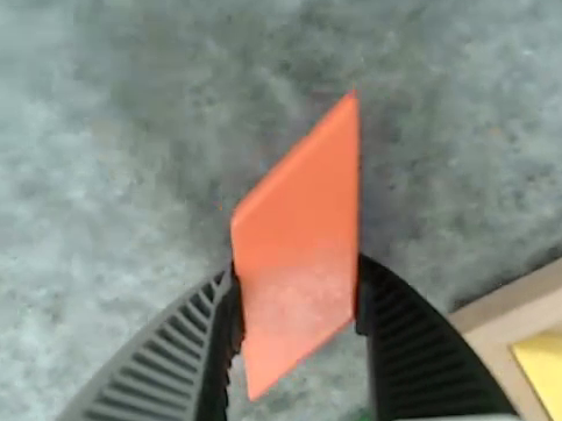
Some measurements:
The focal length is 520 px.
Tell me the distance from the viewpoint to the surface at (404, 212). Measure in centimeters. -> 11.9cm
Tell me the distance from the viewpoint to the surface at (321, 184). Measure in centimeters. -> 10.4cm
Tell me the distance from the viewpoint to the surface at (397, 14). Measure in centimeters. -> 9.9cm
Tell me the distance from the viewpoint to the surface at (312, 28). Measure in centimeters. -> 10.1cm
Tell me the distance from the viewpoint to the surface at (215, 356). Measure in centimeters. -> 9.8cm
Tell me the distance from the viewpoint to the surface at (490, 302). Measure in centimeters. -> 12.3cm
